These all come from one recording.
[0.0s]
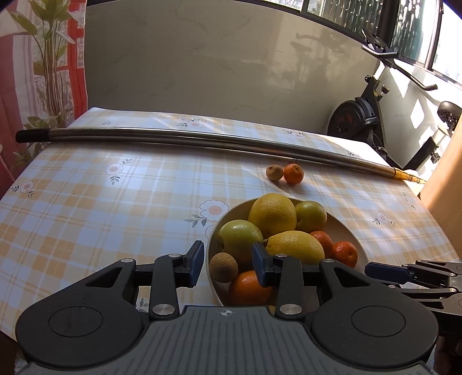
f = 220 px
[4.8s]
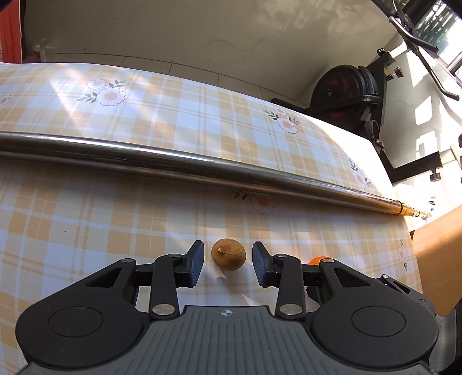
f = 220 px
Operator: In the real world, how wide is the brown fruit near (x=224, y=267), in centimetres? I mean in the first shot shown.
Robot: Around 2.5 cm, I'd say.
